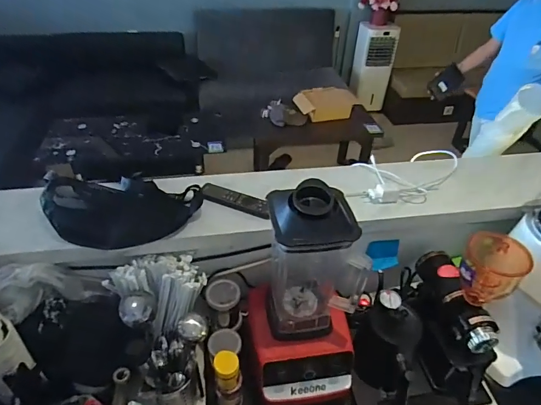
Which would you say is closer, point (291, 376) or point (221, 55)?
point (291, 376)

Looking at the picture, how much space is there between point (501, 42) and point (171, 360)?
76.72 inches

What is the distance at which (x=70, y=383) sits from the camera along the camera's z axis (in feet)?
2.37

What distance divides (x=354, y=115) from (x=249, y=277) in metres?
1.70

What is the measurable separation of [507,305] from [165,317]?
2.266 feet

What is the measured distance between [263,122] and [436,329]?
1667 millimetres

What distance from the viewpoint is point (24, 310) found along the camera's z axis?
0.65 meters

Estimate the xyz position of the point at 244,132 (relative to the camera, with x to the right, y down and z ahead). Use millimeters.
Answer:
(-162, -444, 2384)

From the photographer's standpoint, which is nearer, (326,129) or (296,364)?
(296,364)

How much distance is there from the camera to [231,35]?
2.62 m

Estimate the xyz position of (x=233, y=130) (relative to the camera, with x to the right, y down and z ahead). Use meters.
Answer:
(-0.231, -0.453, 2.375)

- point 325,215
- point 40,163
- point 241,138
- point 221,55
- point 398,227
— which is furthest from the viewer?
point 221,55

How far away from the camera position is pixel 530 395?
82.7cm

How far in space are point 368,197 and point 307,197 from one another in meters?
0.28

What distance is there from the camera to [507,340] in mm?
818

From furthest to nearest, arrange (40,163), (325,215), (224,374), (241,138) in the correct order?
1. (241,138)
2. (40,163)
3. (224,374)
4. (325,215)

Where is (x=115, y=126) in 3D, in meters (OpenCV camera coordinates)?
(-0.906, -0.445, 2.218)

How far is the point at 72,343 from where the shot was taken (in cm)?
72.5

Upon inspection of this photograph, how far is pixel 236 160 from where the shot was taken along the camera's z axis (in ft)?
8.13

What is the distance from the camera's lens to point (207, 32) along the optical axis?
8.688 ft

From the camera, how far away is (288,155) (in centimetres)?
272.2

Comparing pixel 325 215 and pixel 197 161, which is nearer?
pixel 325 215

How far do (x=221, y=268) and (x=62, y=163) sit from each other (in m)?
1.62
